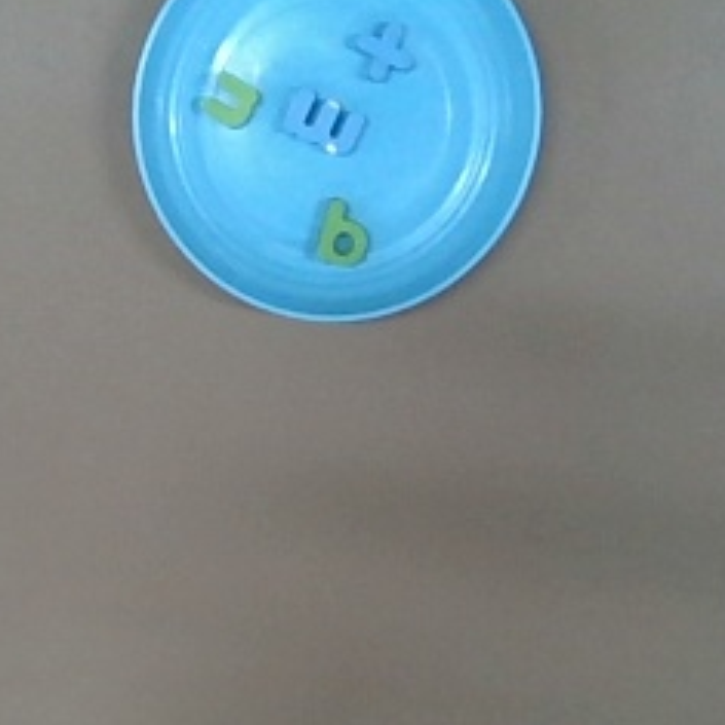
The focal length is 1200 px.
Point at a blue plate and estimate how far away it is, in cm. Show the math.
Pixel: (451, 183)
Opposite edges: (134, 114), (541, 114)
Apparent span = 541 - 134 = 407 px
True span: about 20.0 cm
Depth = focal length * true span / apparent span = 1200 * 20.0 / 407 = 59.0 cm
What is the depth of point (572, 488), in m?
0.653
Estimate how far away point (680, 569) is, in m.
0.664
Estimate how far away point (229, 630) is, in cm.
67.3
